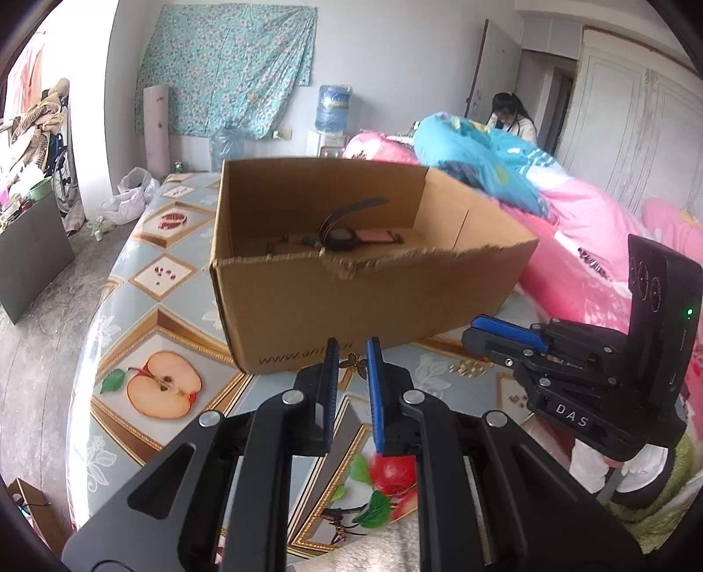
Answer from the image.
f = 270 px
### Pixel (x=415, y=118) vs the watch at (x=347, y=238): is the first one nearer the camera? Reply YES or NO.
NO

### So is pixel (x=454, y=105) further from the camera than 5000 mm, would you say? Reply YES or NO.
NO

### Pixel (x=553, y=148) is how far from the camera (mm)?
2140 mm

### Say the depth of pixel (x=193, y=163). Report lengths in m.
1.707 m

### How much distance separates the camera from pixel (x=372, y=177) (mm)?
361 mm

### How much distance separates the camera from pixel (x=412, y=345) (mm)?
253 mm

